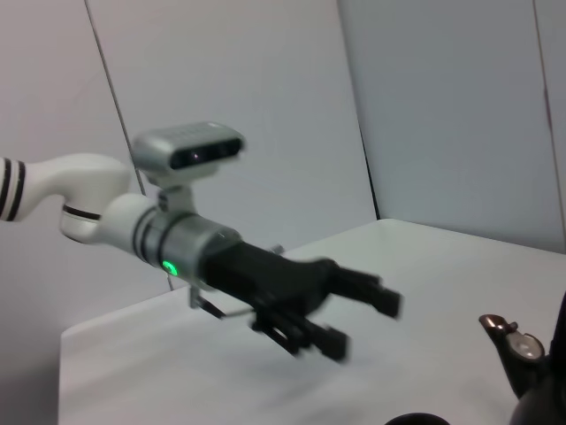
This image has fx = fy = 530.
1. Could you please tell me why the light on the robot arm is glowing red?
The light on the arm is actually glowing green, not red.
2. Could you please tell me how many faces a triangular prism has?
Five faces
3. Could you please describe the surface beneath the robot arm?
It is a plain, pale tabletop with light grey panels behind it.
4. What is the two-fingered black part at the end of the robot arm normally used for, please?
Gripping and picking up objects
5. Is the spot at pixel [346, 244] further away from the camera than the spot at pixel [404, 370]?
Yep
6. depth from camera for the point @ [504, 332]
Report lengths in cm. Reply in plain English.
The depth is 34.0 cm.
